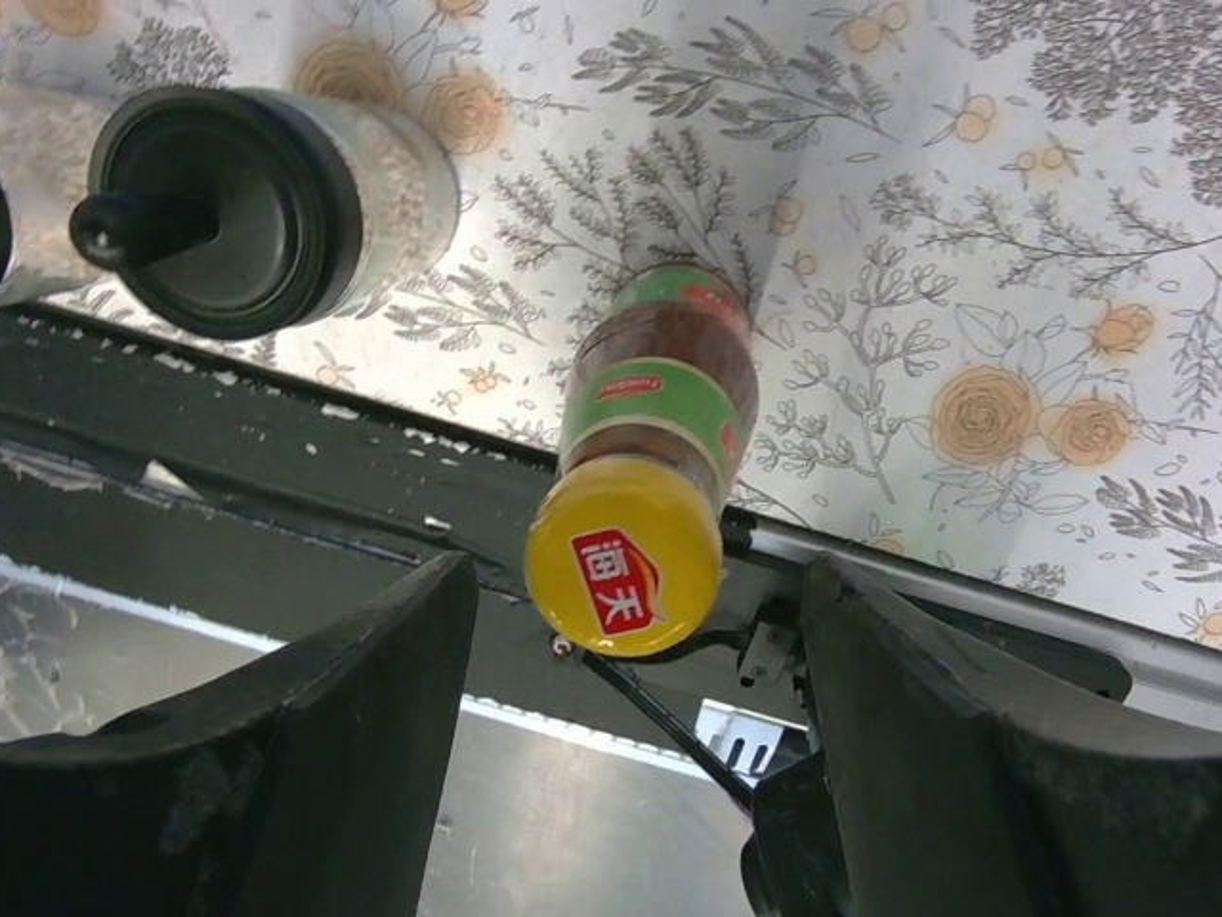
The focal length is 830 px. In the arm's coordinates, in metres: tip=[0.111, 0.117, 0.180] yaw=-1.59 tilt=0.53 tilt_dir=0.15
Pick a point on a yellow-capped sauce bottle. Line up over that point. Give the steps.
Yellow-capped sauce bottle: at (653, 411)
Going straight down, the gripper lands at: (635, 569)
Error right in the image ≈ 0.001 m
Error up in the image ≈ 0.023 m
Image right, in the arm's axes = (cos(yaw), sin(yaw)) = (cos(-1.59), sin(-1.59)) = (-0.019, -1.000)
Image up, in the arm's axes = (-sin(yaw), cos(yaw)) = (1.000, -0.019)
Move = error right * image right + error up * image up = 0.001 * (-0.019, -1.000) + 0.023 * (1.000, -0.019) = (0.023, -0.001) m
New position = tip + move = (0.111, 0.117) + (0.023, -0.001) = (0.134, 0.116) m
Distance to move = sqrt(0.023^2 + (-0.001)^2) = 0.023 m
Already lined up (within 0.02 m)? 0.023 >= 0.02, so no
